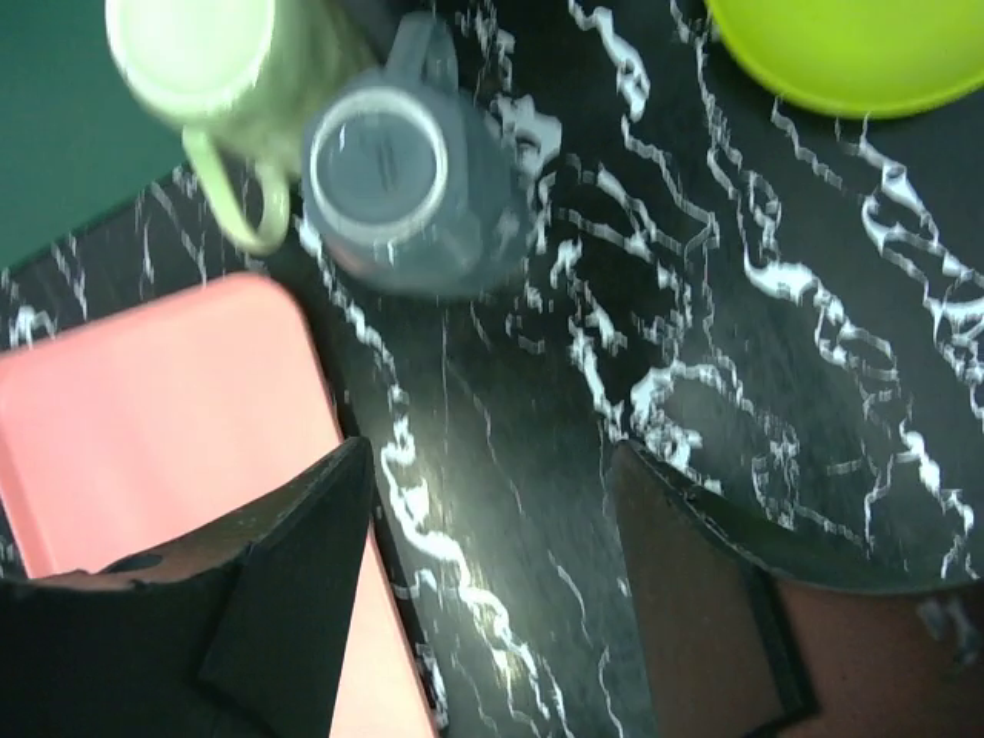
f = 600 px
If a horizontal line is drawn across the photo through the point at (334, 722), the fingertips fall above it.
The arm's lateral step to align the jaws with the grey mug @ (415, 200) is 24 mm to the left.
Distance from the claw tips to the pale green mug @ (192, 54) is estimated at 195 mm.
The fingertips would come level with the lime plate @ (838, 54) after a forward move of 192 mm.
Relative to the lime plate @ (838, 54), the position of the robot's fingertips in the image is lower.
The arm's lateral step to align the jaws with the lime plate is 151 mm to the right.
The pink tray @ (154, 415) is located 277 mm from the end effector's fingertips.
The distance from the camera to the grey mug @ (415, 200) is 194 mm.
